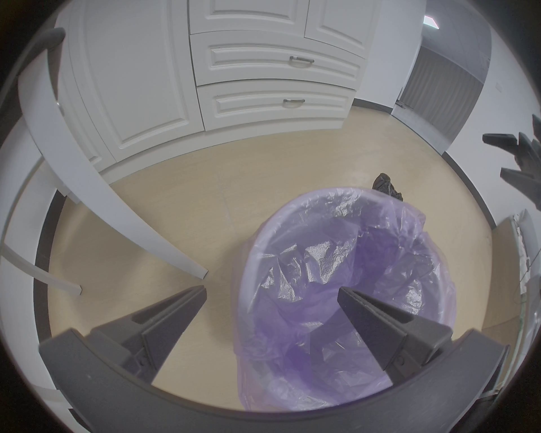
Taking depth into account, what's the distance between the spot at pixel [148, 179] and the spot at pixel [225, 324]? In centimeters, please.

58.6

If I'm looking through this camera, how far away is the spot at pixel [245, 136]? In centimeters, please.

62.2

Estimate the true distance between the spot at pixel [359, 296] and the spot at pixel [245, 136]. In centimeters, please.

71.6

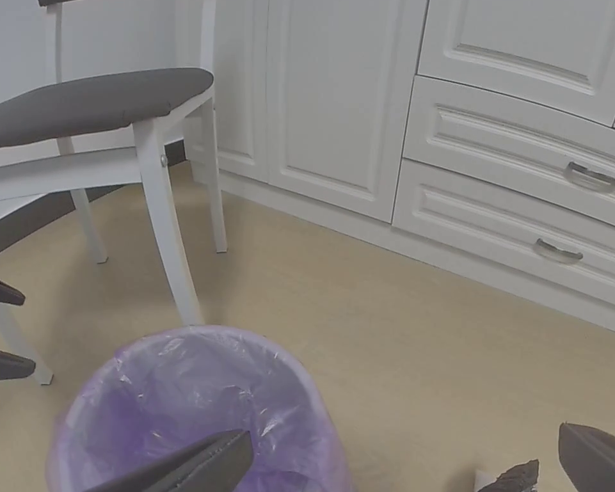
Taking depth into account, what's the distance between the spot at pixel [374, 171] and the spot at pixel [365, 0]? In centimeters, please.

38.2

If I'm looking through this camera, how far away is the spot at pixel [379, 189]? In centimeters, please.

79.4

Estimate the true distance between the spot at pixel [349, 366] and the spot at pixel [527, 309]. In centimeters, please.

45.7

